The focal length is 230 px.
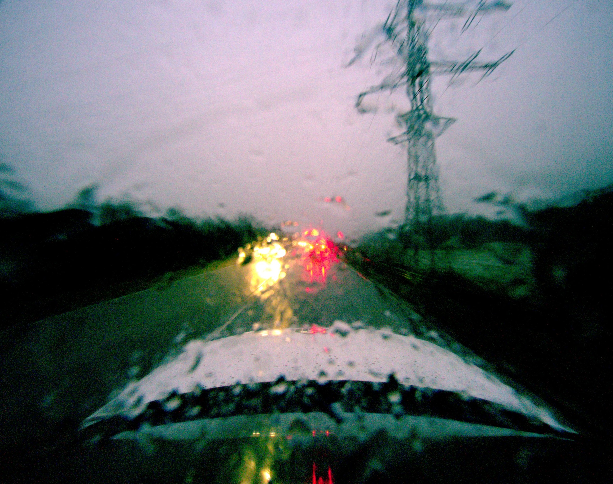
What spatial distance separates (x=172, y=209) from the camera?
1716cm

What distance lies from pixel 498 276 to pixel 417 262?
358 cm

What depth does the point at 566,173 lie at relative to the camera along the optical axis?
4.57 m

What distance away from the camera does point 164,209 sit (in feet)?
63.6

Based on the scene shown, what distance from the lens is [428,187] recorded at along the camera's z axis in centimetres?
2540

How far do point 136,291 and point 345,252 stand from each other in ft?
57.3

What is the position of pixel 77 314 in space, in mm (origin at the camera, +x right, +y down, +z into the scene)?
(-5303, 1658, 5213)

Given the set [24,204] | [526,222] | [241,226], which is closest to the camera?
[526,222]

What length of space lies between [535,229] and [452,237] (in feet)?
5.67

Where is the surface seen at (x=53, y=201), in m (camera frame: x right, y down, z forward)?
(-11.12, -1.66, 9.92)

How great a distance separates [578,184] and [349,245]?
708 inches

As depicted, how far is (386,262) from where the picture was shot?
1051 cm

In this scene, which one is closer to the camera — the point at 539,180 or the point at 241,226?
the point at 539,180

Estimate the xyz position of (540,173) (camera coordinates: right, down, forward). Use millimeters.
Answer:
(4917, -1422, 4920)

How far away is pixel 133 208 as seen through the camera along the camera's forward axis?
561 inches

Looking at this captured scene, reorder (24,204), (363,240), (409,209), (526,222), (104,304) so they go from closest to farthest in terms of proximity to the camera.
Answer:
(526,222) → (104,304) → (24,204) → (363,240) → (409,209)

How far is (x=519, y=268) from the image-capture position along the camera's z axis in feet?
16.6

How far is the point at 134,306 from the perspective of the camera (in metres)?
5.74

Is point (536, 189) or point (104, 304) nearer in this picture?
point (536, 189)

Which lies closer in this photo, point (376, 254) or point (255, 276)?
point (255, 276)

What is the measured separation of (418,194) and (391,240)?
15.2 meters

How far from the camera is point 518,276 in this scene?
5.34 metres

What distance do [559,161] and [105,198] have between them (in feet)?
67.1
